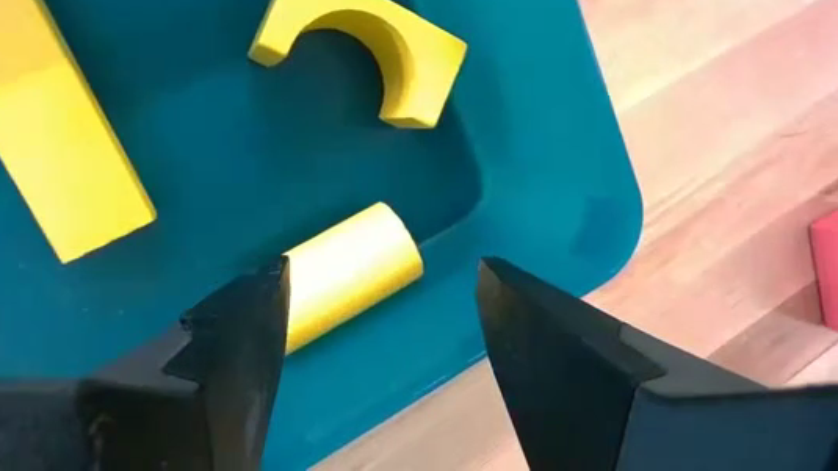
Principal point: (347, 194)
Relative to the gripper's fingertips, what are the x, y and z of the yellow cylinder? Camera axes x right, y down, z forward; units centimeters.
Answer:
[-0.6, 0.3, 5.3]
